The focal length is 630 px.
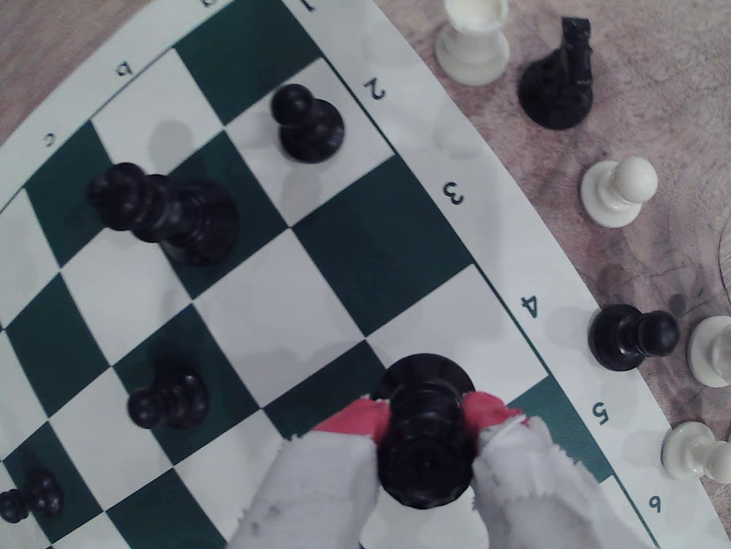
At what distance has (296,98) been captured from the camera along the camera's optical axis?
148mm

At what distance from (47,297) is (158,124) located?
70 millimetres

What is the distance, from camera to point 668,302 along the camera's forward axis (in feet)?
0.541

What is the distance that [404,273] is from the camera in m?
0.173

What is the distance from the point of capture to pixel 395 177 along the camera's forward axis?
174 mm

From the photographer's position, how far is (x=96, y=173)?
18.6 cm

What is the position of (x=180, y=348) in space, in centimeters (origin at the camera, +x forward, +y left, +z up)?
(18.0, 5.6, -2.2)

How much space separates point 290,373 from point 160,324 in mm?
44

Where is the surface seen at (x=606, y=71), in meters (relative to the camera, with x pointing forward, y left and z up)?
(0.169, -0.072, 0.062)

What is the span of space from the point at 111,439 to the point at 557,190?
0.521 feet

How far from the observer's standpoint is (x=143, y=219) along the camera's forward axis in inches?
5.29

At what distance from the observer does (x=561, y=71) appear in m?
0.146

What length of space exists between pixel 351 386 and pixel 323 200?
5.3 centimetres

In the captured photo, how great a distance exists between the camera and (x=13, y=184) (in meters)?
0.191

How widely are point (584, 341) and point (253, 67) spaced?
127 millimetres

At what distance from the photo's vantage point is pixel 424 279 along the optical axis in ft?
0.566

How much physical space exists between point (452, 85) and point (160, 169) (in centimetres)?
9.2

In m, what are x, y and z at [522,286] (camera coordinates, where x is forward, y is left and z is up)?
(0.169, -0.043, -0.003)
